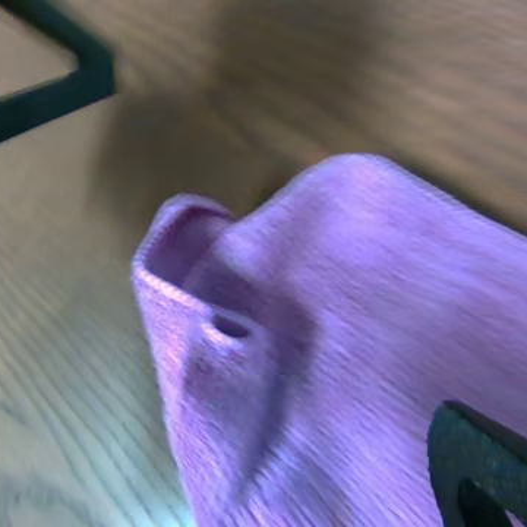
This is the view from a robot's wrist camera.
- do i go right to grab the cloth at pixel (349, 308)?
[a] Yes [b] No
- a
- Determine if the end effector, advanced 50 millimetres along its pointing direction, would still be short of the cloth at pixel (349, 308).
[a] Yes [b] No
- a
